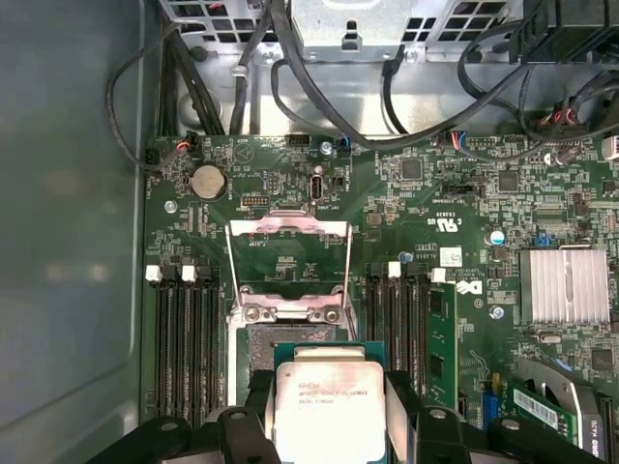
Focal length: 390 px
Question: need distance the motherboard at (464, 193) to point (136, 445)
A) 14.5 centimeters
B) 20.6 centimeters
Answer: B

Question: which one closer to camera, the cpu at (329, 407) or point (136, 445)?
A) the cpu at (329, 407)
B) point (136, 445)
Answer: B

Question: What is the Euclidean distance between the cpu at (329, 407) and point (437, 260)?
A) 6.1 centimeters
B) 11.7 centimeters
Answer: B

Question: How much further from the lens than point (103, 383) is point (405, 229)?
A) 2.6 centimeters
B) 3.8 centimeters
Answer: B

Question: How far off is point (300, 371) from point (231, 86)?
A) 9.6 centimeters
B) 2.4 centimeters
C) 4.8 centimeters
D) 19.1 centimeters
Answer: D

